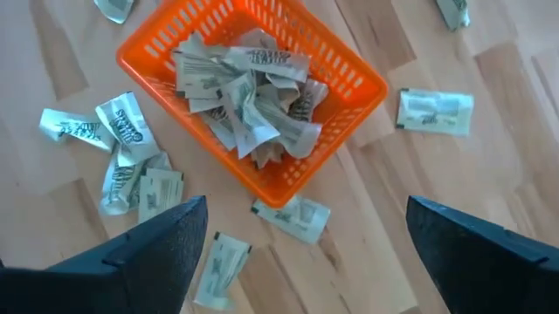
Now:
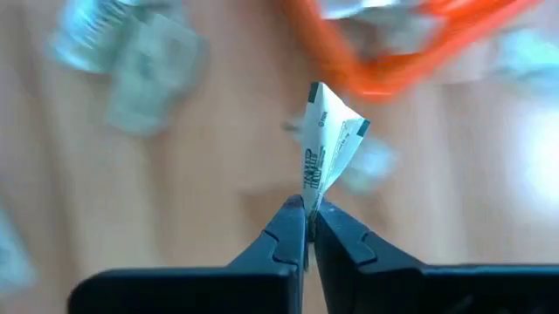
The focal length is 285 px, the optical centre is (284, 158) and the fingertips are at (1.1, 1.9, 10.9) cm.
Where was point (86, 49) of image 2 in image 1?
[116, 202]
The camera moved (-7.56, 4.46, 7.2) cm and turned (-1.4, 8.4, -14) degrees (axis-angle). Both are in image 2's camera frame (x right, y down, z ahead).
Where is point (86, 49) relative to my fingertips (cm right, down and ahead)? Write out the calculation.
Same point in image 1: (116, 202)
Lens distortion: small
With the camera's turn undone = (116, 202) rotated by (1.4, -8.4, 14) degrees = (49, 148)
Parallax in y = 148 - 49 = 99 px
Pixels from centre = 148 - 158 = -10 px
Depth = (focal length × move down - pixels from centre × move ahead) / parallax = (285 × 4.46 - (-10) × 7.2) / 99 = (1271.1 - (-72)) / 99 = 1343.1 / 99 = 13.6 cm
Right of the camera = (x - centre x) × depth / focal length = (86 - 284) × 13.6 / 285 = -9.4 cm
Down from the camera = (y - centre y) × depth / focal length = (49 - 158) × 13.6 / 285 = -5.2 cm
Offset = (right, down, depth) - fingertips = (-9.4, -5.2, 13.6) - (1.1, 1.9, 10.9) = (-10.5, -7.1, 2.7) cm
Would the fingertips close on that exact spot? no
